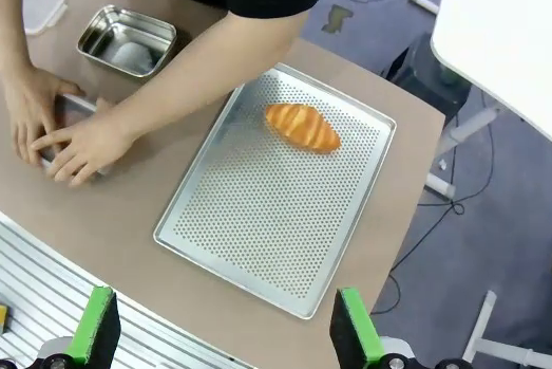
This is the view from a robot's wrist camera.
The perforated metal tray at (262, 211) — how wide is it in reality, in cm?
Approximately 30.7 centimeters.
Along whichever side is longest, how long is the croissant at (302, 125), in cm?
It's about 12.9 centimeters long.
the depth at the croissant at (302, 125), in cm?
Roughly 64.3 centimeters from the viewpoint.
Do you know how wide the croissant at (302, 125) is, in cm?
About 7.3 centimeters across.
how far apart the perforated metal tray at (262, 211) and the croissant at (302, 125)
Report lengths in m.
I'd say 0.165 meters.
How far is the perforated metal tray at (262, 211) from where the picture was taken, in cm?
It's about 66.1 centimeters away.
